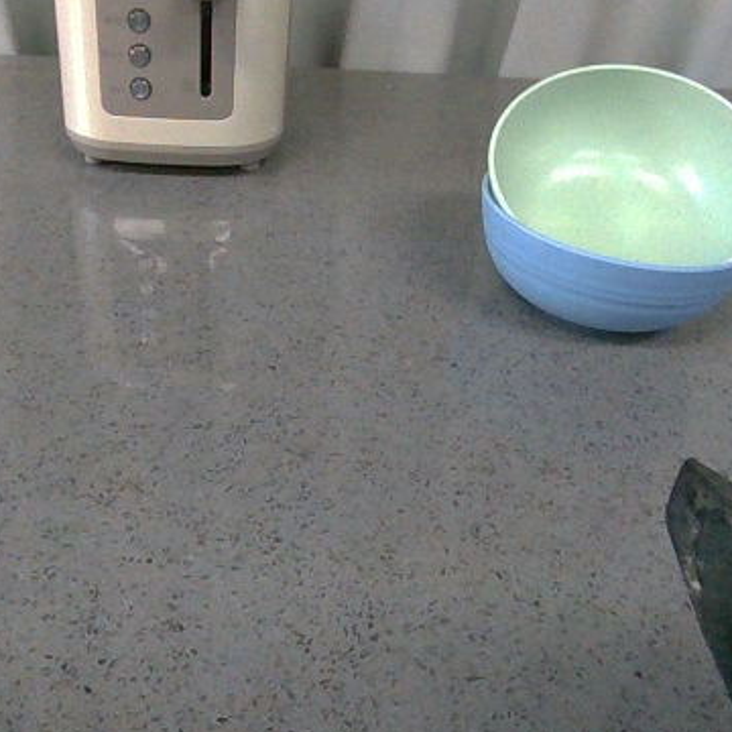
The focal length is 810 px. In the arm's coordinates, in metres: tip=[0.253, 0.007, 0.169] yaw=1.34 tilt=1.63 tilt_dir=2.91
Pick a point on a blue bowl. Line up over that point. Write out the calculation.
Blue bowl: at (588, 289)
Where the gripper would land: below the image
Error right in the image ≈ 0.147 m
Error up in the image ≈ 0.251 m
Image right, in the arm's axes = (cos(yaw), sin(yaw)) = (cos(1.34), sin(1.34)) = (0.229, 0.973)
Image up, in the arm's axes = (-sin(yaw), cos(yaw)) = (-0.973, 0.229)
Move = error right · image right + error up · image up = 0.147 · (0.229, 0.973) + 0.251 · (-0.973, 0.229) = (-0.211, 0.201) m
New position = tip + move = (0.253, 0.007) + (-0.211, 0.201) = (0.042, 0.208) m
Distance to move = √((-0.211)² + 0.201²) = 0.291 m
Lined up to begin with (within 0.02 m)? 0.291 ≥ 0.02, so no
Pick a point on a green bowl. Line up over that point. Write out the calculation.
Green bowl: at (625, 161)
Where the gripper would land: below the image
Error right in the image ≈ 0.195 m
Error up in the image ≈ 0.345 m
Image right, in the arm's axes = (cos(yaw), sin(yaw)) = (cos(1.34), sin(1.34)) = (0.229, 0.973)
Image up, in the arm's axes = (-sin(yaw), cos(yaw)) = (-0.973, 0.229)
Move = error right · image right + error up · image up = 0.195 · (0.229, 0.973) + 0.345 · (-0.973, 0.229) = (-0.291, 0.269) m
New position = tip + move = (0.253, 0.007) + (-0.291, 0.269) = (-0.038, 0.276) m
Distance to move = √((-0.291)² + 0.269²) = 0.396 m
Lined up to begin with (within 0.02 m)? 0.396 ≥ 0.02, so no
